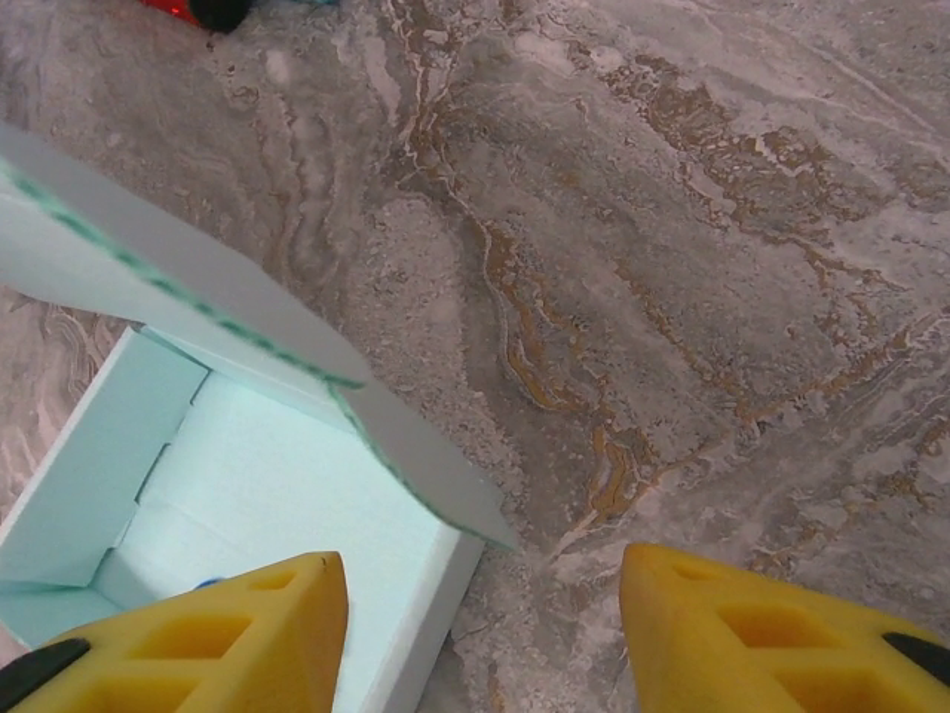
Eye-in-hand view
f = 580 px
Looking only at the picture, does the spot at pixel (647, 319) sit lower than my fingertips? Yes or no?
no
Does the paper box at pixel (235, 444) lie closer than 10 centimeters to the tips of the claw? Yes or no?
no
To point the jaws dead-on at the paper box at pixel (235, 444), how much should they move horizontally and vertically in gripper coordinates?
9.9 centimeters to the left and 6.1 centimeters down
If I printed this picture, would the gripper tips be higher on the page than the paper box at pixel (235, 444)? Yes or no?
no
